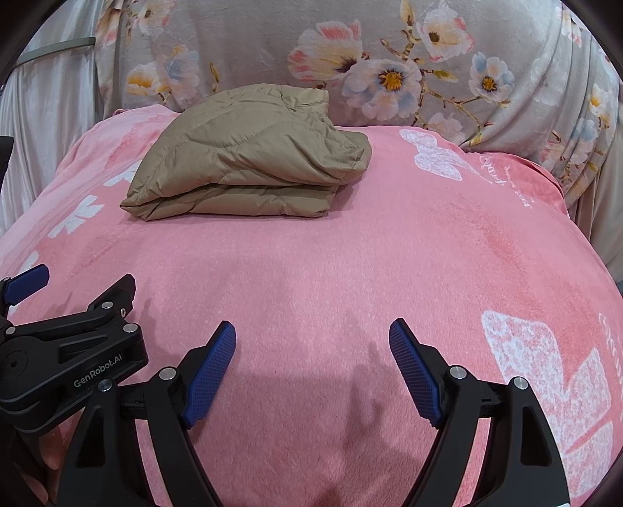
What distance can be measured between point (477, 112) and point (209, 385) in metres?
0.810

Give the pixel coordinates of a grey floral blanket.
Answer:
(273, 46)

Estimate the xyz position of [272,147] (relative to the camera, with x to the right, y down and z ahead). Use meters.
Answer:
(-0.036, -0.104, 0.200)

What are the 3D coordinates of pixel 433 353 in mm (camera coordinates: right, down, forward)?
(48, 36, 82)

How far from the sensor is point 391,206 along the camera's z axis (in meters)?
0.276

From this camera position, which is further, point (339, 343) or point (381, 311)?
point (381, 311)

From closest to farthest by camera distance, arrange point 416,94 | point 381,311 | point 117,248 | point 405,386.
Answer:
point 405,386
point 381,311
point 117,248
point 416,94

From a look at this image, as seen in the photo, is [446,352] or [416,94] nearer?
[446,352]

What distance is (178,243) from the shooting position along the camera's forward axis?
0.203 metres

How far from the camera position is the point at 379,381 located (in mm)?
124

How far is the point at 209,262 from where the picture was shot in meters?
0.188

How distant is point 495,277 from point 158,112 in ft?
2.867

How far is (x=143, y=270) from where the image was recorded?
6.92 inches

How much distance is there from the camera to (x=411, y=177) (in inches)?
14.16

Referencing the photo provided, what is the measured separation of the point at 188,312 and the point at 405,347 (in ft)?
0.456

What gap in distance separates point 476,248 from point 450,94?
54.5cm

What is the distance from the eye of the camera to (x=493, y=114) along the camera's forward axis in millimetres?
460

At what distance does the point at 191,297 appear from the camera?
6.31 inches
